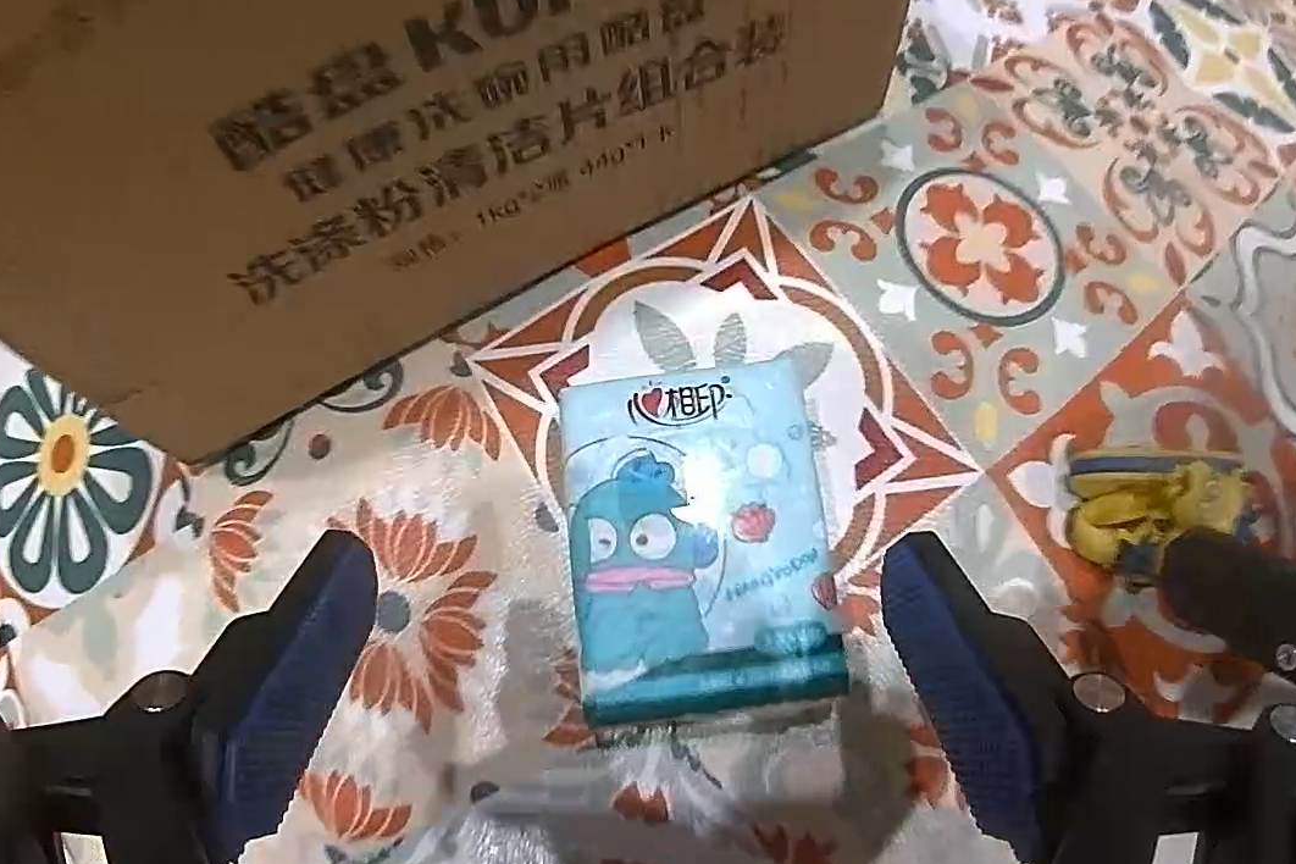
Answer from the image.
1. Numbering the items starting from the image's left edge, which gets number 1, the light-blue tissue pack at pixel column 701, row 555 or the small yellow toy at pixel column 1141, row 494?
the light-blue tissue pack
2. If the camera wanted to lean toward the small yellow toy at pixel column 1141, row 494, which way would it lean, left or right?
right
